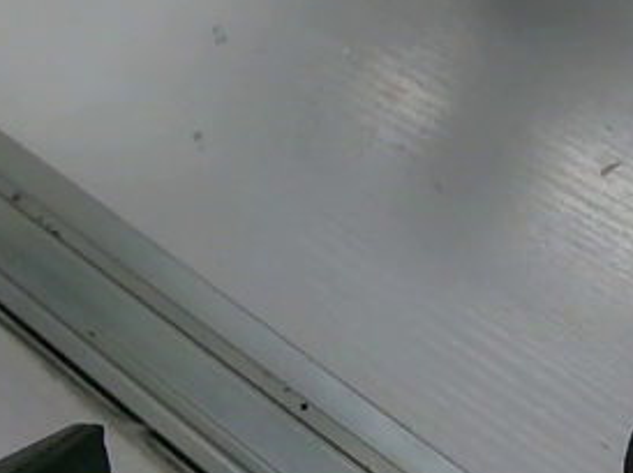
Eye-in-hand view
distance from camera to the spot at pixel x=463, y=42? Answer: I'd say 319mm.
Work out how far the spot at pixel x=347, y=213 is from the camera's viewpoint. Answer: Estimated at 329mm.
how far is it the spot at pixel x=463, y=42 to the spot at pixel x=234, y=93 Answer: About 93mm, straight-line.
